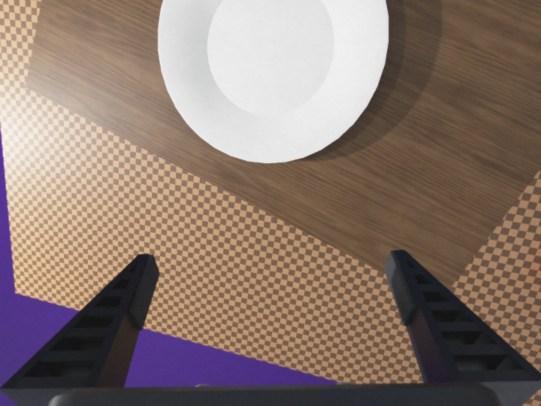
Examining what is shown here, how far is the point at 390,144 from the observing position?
1.236 ft

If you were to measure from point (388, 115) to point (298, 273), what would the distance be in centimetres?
21.7

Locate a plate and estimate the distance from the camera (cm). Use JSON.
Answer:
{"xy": [272, 71], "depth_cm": 37.9}

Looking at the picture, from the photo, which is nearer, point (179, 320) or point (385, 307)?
point (385, 307)

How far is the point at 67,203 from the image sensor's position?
488 mm

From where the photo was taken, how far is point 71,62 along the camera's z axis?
16.97 inches

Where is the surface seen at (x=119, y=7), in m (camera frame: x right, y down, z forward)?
(-0.176, -0.227, 0.401)

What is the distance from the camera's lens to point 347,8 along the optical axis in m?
0.343

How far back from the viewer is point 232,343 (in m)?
0.491

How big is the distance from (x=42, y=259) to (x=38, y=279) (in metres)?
0.039

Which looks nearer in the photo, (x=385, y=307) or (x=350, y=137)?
(x=350, y=137)

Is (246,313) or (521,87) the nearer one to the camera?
(521,87)

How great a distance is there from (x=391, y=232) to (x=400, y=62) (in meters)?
0.186

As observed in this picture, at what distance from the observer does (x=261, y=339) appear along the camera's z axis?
0.478 meters

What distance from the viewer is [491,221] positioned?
1.230ft

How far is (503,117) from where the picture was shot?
347mm

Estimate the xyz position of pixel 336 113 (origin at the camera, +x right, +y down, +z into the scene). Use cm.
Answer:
(7.0, -9.6, 36.7)

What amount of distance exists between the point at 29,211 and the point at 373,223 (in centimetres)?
48.8
